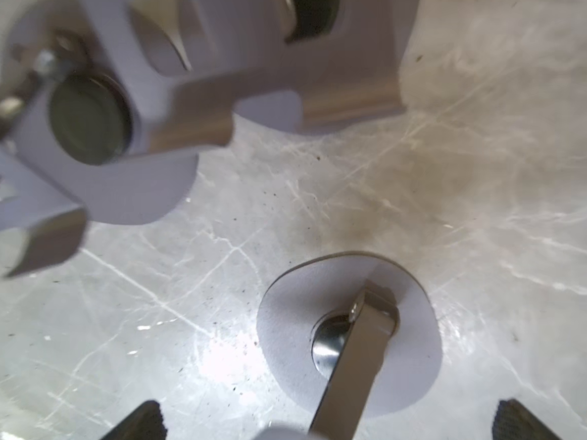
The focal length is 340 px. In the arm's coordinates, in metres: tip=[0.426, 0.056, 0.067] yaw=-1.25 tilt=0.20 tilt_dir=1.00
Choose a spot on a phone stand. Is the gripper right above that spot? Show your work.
Phone stand: at (352, 340)
Going straight down, the gripper lands at: (335, 345)
Offset right in the image ≈ 0.007 m
Offset up in the image ≈ 0.001 m
Image right, in the arm's axes = (cos(yaw), sin(yaw)) = (cos(-1.25), sin(-1.25)) = (0.315, -0.949)
Image up, in the arm's axes = (-sin(yaw), cos(yaw)) = (0.949, 0.315)
Move = offset right * image right + offset up * image up = 0.007 * (0.315, -0.949) + 0.001 * (0.949, 0.315) = (0.003, -0.006) m
Goal = tip + move = (0.426, 0.056) + (0.003, -0.006) = (0.429, 0.050) m
Distance to move = sqrt(0.003^2 + (-0.006)^2) = 0.007 m
Lined up (within 0.02 m)? 0.007 < 0.02, so yes
